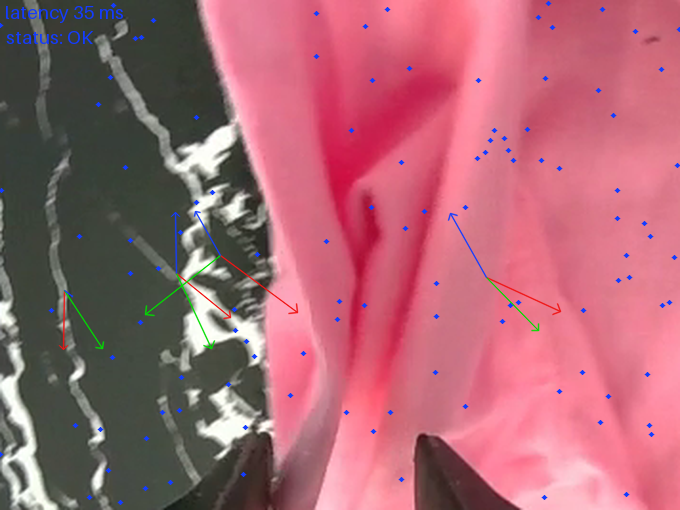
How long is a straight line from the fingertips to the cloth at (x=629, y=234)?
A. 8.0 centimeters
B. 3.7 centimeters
A. 8.0 centimeters
